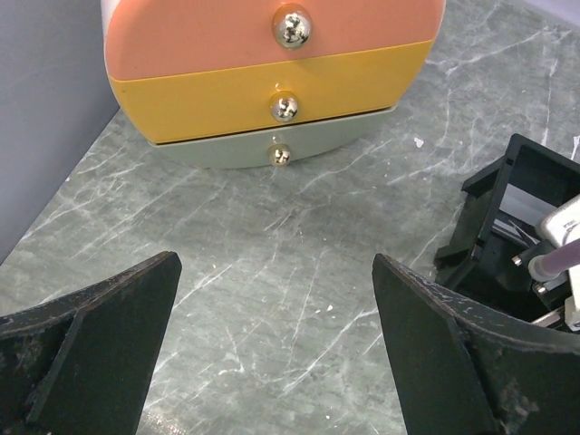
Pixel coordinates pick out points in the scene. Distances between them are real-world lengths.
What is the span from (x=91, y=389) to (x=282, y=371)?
280mm

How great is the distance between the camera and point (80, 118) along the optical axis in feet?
1.27

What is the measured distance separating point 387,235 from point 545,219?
212 millimetres

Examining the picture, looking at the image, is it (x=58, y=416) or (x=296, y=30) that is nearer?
(x=58, y=416)

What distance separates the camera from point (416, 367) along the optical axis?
0.11 meters

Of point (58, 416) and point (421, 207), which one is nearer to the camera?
point (58, 416)

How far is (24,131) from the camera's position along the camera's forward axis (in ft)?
1.09

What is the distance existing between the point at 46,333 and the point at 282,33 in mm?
180

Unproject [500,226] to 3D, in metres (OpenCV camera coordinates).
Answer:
(0.233, 0.007, 0.387)

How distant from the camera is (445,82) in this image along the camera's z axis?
1.467 feet

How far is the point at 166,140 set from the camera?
0.946 feet

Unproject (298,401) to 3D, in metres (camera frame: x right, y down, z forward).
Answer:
(0.009, 0.175, 0.340)

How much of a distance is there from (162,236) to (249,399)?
18.3 centimetres

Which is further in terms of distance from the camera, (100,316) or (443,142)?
(443,142)

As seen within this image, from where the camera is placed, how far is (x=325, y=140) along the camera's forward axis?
0.35 m

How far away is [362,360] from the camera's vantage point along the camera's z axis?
0.35m

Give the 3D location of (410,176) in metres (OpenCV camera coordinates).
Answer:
(0.141, -0.050, 0.410)

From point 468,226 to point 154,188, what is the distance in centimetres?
32.8

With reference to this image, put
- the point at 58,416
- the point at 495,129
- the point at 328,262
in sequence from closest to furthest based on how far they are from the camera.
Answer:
the point at 58,416
the point at 328,262
the point at 495,129

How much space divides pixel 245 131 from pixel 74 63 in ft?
0.64

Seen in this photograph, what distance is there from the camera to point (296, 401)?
34.0cm

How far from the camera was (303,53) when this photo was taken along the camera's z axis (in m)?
0.23

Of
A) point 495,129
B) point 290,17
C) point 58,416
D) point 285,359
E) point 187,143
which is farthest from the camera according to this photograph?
point 495,129
